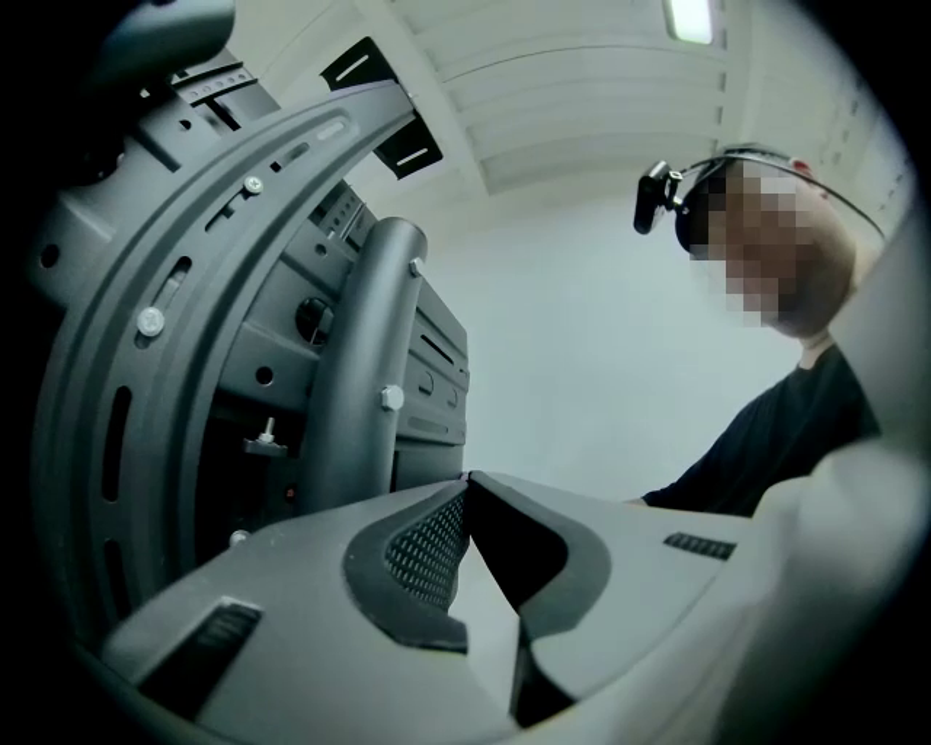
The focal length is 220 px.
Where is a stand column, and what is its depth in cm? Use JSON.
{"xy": [364, 363], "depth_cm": 11.0}
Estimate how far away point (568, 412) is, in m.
0.680
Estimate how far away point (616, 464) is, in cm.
57.7
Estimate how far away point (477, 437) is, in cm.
77.6
